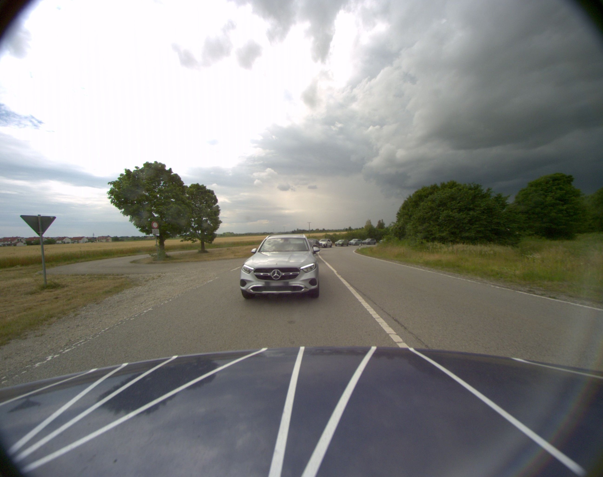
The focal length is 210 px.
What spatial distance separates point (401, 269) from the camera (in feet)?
36.0

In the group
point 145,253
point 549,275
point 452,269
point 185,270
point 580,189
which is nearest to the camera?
point 549,275

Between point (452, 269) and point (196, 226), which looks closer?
point (452, 269)

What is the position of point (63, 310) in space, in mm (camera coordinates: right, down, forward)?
(-6244, 1803, 5520)

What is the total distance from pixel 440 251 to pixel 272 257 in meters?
15.2

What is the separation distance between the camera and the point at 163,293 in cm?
717

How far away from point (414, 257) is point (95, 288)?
18.2m

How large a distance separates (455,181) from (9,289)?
1562 inches

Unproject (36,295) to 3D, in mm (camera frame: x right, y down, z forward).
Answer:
(-9132, 1854, 7258)

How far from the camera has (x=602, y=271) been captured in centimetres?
798

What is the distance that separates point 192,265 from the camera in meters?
14.4

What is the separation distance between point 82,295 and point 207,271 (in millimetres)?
4773

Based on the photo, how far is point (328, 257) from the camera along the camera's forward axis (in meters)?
18.6

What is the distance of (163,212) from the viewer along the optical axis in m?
18.2

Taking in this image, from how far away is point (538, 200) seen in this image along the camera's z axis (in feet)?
104

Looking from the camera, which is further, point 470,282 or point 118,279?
point 118,279

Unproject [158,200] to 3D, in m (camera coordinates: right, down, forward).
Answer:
(-11.70, -3.26, 17.21)

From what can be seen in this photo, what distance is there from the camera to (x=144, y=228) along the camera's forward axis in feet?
59.6

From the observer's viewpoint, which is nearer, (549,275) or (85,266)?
(549,275)

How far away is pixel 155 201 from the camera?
18161 millimetres

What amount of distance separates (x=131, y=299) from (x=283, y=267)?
5.18m

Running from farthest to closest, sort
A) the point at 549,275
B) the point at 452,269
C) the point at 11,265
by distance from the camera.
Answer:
1. the point at 11,265
2. the point at 452,269
3. the point at 549,275

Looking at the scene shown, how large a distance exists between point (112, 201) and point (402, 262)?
21.7m
